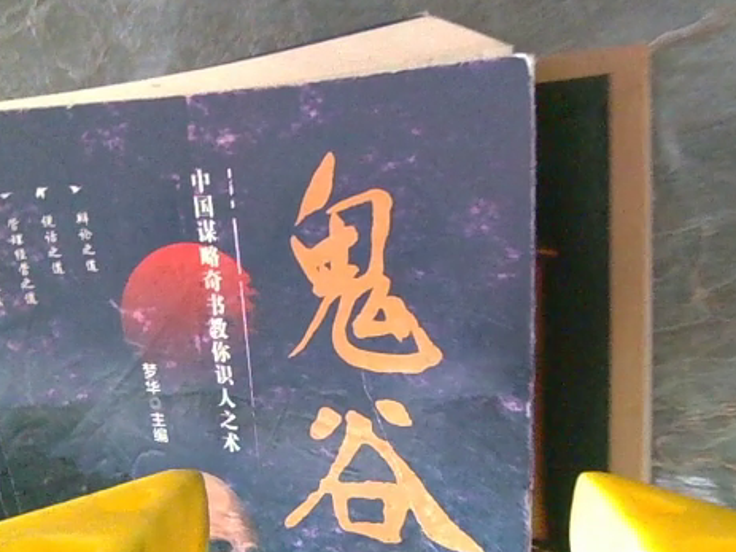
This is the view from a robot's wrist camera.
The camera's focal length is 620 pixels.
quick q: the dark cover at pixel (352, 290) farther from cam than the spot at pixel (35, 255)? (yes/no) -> No
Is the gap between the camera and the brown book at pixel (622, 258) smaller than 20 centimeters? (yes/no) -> Yes
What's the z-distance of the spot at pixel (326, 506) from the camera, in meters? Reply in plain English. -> The spot at pixel (326, 506) has a depth from the camera of 0.133 meters.
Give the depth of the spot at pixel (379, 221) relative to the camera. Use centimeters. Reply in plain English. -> In this image, the depth of the spot at pixel (379, 221) is roughly 11.7 centimeters.
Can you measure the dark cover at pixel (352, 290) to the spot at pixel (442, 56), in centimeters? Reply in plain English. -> The dark cover at pixel (352, 290) and the spot at pixel (442, 56) sit about 6.2 centimeters from each other.
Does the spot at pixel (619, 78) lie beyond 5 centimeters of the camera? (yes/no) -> Yes
